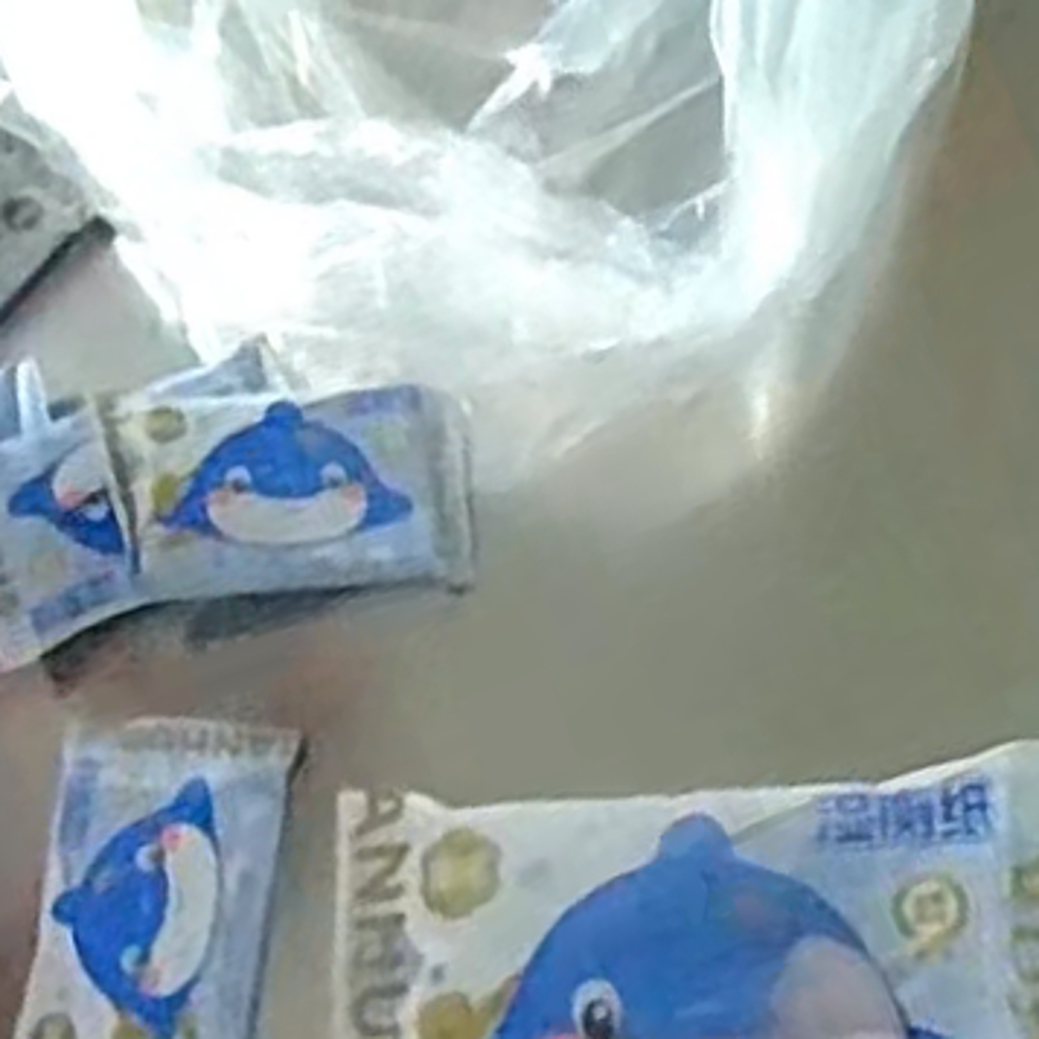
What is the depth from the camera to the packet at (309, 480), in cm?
69.2
